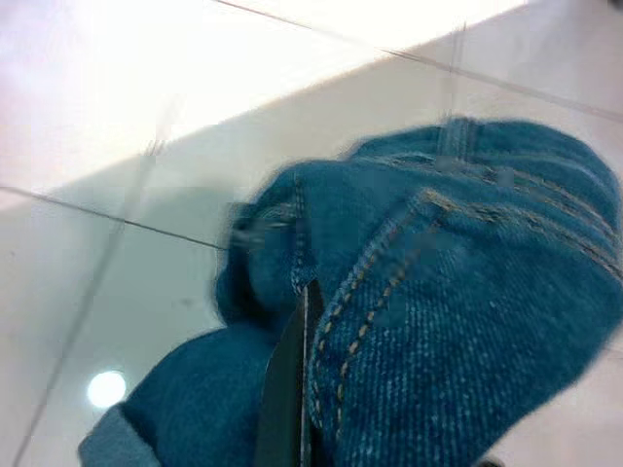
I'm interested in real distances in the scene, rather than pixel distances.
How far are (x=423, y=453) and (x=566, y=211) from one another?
70 mm

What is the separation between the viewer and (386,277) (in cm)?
7.7

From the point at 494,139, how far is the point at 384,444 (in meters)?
0.126

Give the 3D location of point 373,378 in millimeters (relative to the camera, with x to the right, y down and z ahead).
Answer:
(10, 24, 66)

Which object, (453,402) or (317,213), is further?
(317,213)

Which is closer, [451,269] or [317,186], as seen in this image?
[451,269]

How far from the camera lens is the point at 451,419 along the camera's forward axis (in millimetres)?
63

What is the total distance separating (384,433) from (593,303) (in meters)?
0.050

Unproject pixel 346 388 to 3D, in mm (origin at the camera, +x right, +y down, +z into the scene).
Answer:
(5, 26, 66)

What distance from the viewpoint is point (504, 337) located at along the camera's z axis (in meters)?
0.070

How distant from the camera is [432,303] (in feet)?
0.240

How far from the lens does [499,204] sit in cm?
9.4

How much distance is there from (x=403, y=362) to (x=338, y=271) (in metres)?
0.023

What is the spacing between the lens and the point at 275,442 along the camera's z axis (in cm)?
6.4

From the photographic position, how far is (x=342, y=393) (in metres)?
0.066

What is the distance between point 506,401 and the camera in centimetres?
6.5
